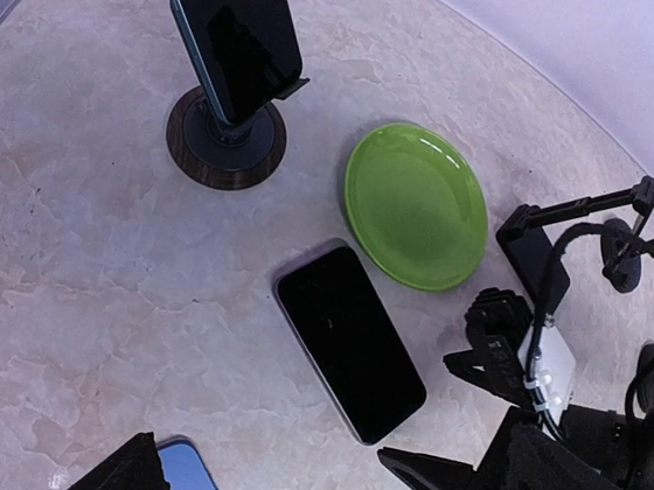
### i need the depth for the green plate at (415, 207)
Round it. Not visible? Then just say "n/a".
0.35 m.

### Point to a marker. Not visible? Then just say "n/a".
n/a

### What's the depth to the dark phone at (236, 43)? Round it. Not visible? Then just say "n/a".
The dark phone at (236, 43) sits about 0.21 m away.

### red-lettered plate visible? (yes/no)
no

